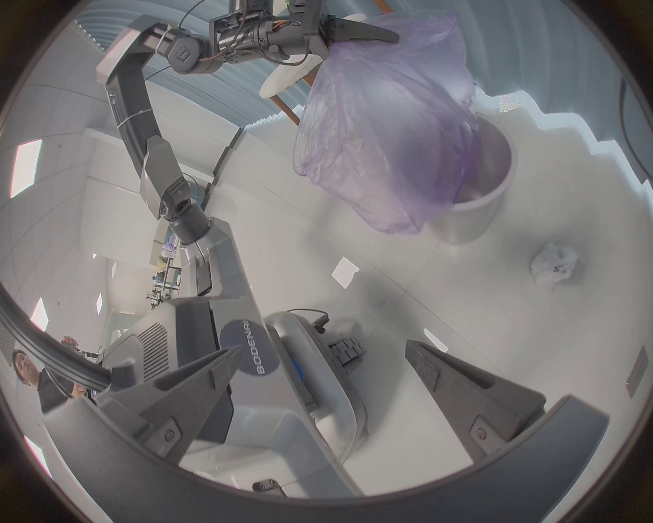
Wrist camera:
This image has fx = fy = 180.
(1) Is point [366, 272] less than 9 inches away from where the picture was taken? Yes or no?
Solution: no
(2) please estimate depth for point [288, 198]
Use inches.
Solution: about 37.9 inches
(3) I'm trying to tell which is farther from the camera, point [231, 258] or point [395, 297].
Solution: point [395, 297]
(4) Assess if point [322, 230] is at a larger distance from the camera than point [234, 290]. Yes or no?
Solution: yes
